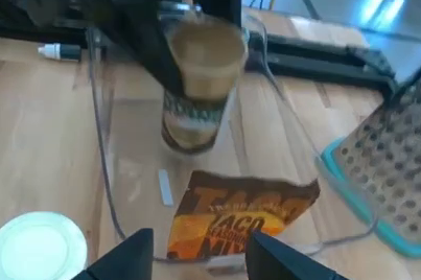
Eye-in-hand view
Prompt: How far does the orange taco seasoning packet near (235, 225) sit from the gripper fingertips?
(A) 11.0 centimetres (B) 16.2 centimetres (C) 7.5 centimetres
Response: (A) 11.0 centimetres

